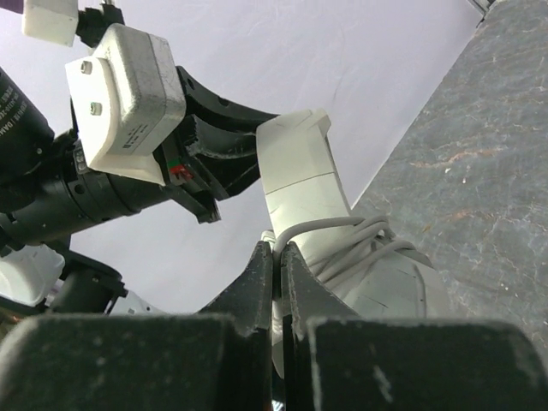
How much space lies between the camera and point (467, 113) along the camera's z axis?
0.60 metres

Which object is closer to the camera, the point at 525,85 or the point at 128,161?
the point at 128,161

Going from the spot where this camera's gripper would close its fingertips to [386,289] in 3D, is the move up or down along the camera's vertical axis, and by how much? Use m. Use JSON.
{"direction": "down", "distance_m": 0.023}

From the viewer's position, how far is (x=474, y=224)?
0.47 metres

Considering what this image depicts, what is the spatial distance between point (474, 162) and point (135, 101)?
51.9 cm

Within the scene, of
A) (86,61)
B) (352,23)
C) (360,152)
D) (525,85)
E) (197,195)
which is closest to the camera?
(86,61)

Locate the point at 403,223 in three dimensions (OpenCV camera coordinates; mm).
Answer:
(214, 29, 604)

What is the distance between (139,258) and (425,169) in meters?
0.62

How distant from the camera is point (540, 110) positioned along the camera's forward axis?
0.47 meters

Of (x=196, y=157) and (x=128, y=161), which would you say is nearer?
(x=128, y=161)

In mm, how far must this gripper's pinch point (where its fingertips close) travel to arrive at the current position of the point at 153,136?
73

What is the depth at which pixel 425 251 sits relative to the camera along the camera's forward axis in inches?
20.77

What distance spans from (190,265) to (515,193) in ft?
2.17

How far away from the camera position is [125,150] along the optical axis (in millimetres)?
162

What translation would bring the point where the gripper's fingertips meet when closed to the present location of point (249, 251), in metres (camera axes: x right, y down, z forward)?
(-0.058, 0.091, 0.723)

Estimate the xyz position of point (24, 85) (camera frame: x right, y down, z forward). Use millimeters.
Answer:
(-442, -213, 662)

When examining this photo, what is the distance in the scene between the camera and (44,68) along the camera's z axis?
0.66 metres

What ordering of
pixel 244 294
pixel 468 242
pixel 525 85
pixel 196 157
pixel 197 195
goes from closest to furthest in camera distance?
pixel 244 294 → pixel 196 157 → pixel 197 195 → pixel 468 242 → pixel 525 85

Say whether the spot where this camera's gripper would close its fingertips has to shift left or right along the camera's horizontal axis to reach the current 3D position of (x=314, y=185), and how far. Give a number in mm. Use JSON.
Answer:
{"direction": "right", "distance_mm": 19}

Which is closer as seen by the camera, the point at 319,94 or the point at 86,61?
the point at 86,61

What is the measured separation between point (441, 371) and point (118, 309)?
536 millimetres

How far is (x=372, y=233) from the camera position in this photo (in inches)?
7.10

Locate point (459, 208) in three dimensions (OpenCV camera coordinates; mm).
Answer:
(260, 4, 511)

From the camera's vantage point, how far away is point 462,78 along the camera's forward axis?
2.142 feet

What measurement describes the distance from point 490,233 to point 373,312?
353 millimetres

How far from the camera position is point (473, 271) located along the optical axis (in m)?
0.44

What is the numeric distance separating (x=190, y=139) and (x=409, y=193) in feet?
1.67
